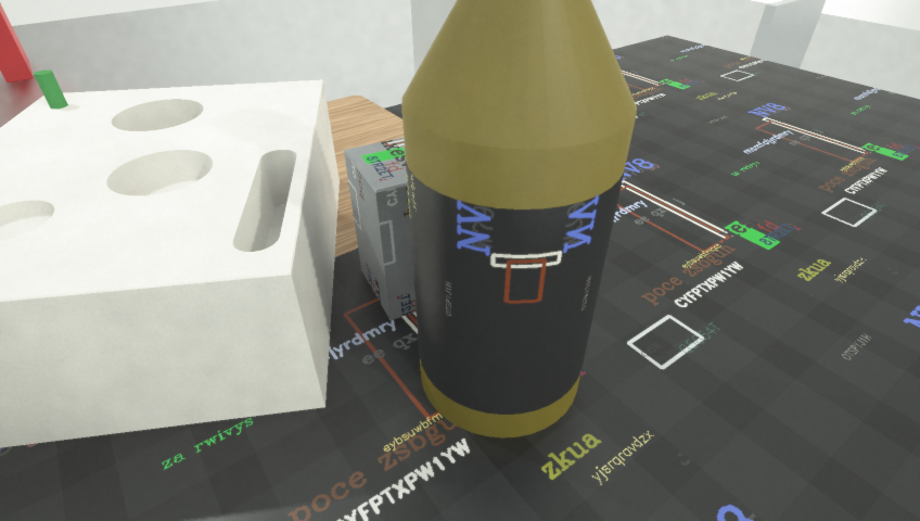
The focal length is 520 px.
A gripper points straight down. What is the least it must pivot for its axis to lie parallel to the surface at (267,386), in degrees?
0

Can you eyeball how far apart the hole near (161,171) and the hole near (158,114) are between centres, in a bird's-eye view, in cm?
7.2

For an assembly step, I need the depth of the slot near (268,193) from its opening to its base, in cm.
2.9

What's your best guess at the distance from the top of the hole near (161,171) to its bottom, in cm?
1.4

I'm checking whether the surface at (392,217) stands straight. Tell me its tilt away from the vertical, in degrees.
0

